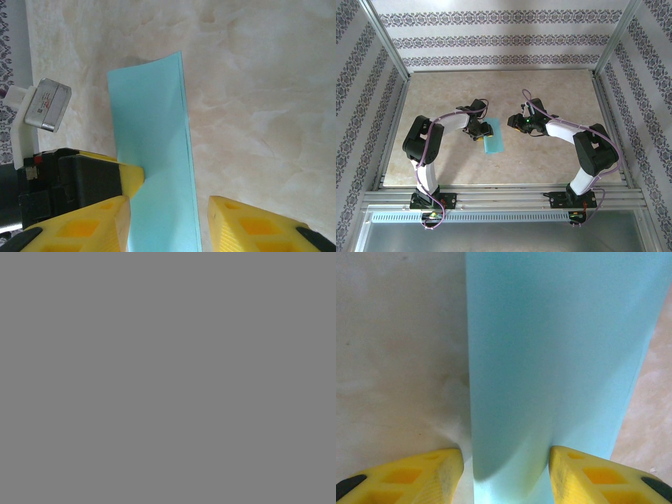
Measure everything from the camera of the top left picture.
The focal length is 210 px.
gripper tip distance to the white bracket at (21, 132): 0.142 m
